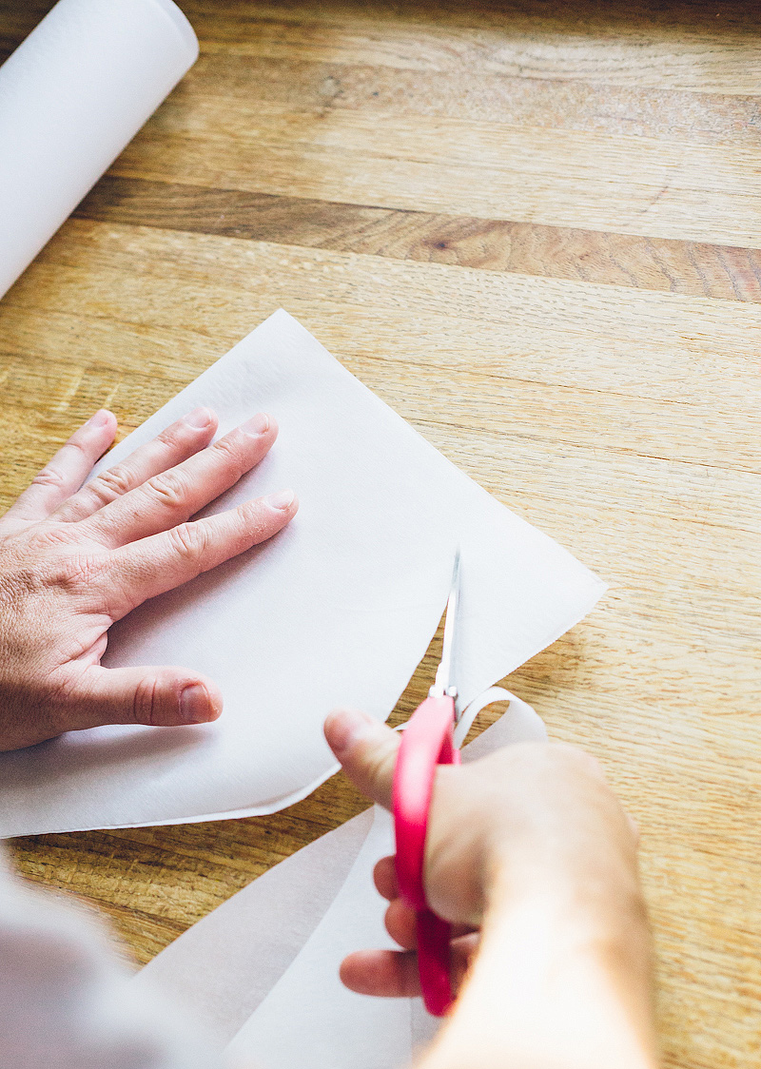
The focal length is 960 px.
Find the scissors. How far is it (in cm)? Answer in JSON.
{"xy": [416, 809], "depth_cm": 34.9}
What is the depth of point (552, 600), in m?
0.466
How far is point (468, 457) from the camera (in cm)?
51.7
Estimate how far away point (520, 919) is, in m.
0.315
